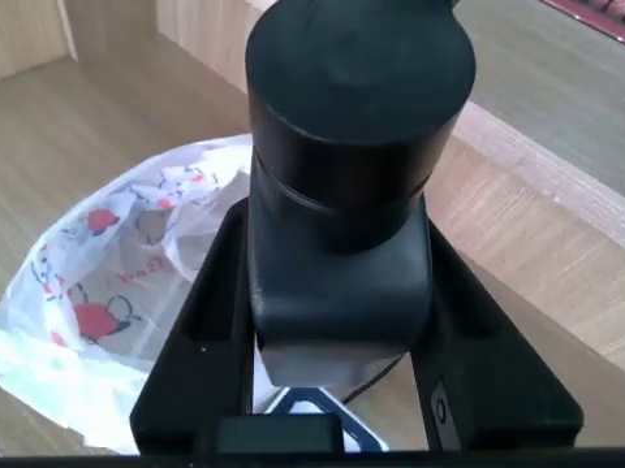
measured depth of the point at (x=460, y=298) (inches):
3.6
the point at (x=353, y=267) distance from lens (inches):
3.1
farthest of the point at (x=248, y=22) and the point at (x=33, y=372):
point at (x=248, y=22)
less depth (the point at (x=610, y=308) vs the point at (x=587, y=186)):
point at (x=587, y=186)
